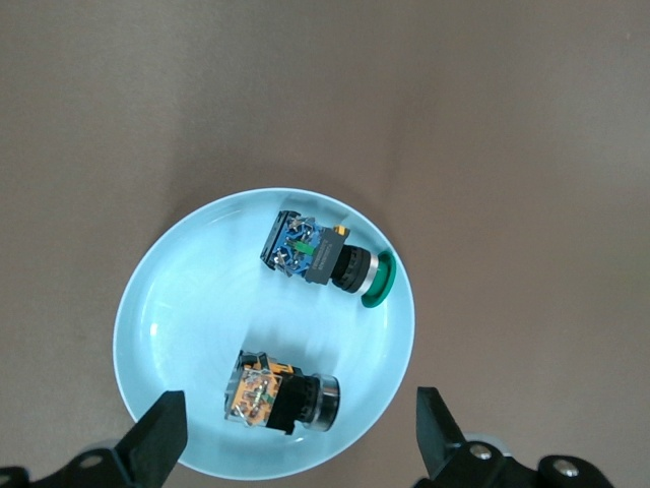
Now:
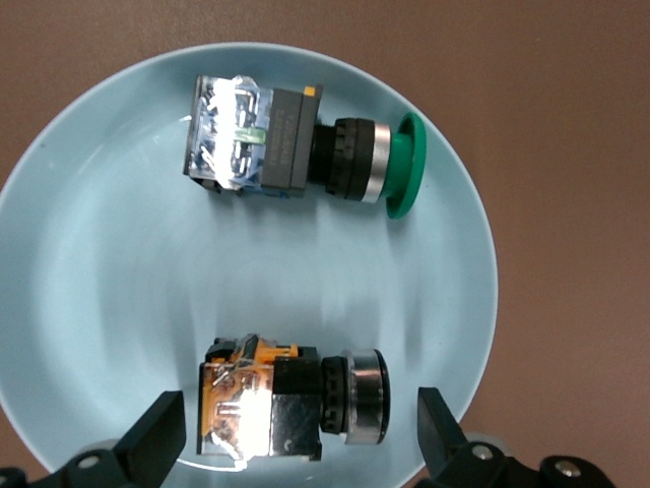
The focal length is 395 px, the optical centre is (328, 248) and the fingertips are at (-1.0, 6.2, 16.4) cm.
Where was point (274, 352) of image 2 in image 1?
[279, 367]
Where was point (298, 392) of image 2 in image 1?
[291, 394]
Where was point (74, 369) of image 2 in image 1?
[149, 351]
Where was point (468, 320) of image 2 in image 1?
[387, 372]
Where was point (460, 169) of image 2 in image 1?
[408, 291]
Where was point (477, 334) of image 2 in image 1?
[390, 381]
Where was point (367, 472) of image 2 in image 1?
[309, 448]
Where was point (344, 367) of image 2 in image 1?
[317, 384]
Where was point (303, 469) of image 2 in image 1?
[278, 438]
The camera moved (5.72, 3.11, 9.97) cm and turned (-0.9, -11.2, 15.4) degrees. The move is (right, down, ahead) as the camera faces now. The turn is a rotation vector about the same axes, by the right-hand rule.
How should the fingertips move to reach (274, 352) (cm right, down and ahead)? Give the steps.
Same point in image 1: (279, 367)
Lens distortion: small
Corrected for the turn = (279, 367) rotated by (0.9, 11.2, -15.4) degrees = (388, 359)
Parallax in x = 388 - 274 = 114 px
Pixels from centre = 388 - 328 = 60 px
Depth = (focal length * move right - pixels from centre * move ahead) / parallax = (395 * 5.72 - 60 * 9.97) / 114 = (2259.4 - 598.2) / 114 = 1661.2 / 114 = 14.6 cm
Right of the camera = (x - centre x) * depth / focal length = (274 - 328) * 14.6 / 395 = -2.0 cm
Down from the camera = (y - centre y) * depth / focal length = (352 - 248) * 14.6 / 395 = 3.8 cm
Offset = (right, down, depth) - fingertips = (-2.0, 3.8, 14.6) - (-1.0, 6.2, 16.4) = (-1.0, -2.4, -1.8) cm
Between the fingers? no
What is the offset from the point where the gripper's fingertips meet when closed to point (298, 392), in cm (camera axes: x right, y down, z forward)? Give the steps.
Same point in image 1: (291, 394)
Lens distortion: small
Corrected for the turn = (291, 394) rotated by (0.9, 11.2, -15.4) degrees = (407, 383)
Parallax in x = 407 - 298 = 109 px
Pixels from centre = 407 - 328 = 79 px
Depth = (focal length * move right - pixels from centre * move ahead) / parallax = (395 * 5.72 - 79 * 9.97) / 109 = (2259.4 - 787.63) / 109 = 1471.77 / 109 = 13.5 cm
Right of the camera = (x - centre x) * depth / focal length = (298 - 328) * 13.5 / 395 = -1.0 cm
Down from the camera = (y - centre y) * depth / focal length = (392 - 248) * 13.5 / 395 = 4.9 cm
Offset = (right, down, depth) - fingertips = (-1.0, 4.9, 13.5) - (-1.0, 6.2, 16.4) = (0.0, -1.3, -2.9) cm
Between the fingers? maybe
